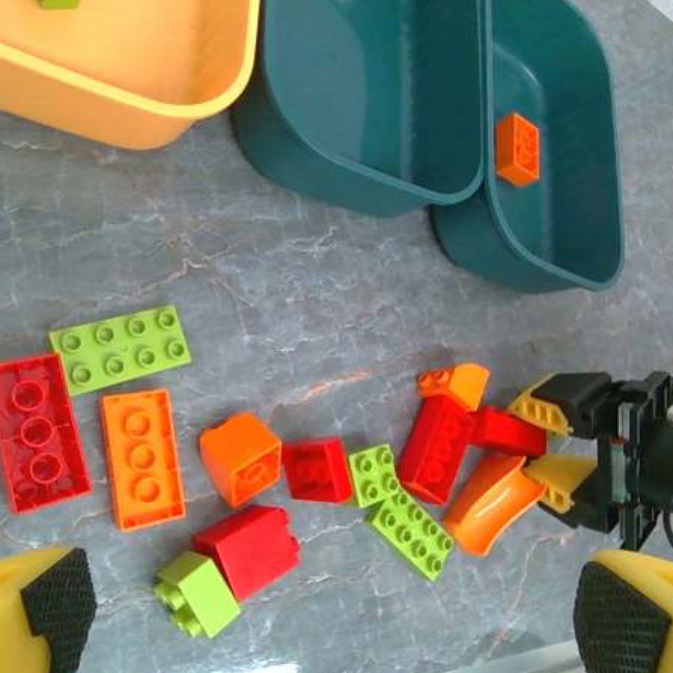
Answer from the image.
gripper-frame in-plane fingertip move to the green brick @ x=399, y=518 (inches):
right 1.6; down 7.0
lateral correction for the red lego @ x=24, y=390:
left
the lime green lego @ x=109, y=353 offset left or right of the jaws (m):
left 0.110
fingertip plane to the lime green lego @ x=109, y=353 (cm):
18.9
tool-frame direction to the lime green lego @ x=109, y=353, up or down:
down
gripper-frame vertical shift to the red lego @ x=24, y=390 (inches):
down 2.1
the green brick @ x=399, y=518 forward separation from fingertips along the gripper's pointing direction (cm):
22.0
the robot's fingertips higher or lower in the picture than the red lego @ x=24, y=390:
lower
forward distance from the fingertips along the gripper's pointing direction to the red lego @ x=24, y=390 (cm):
15.4
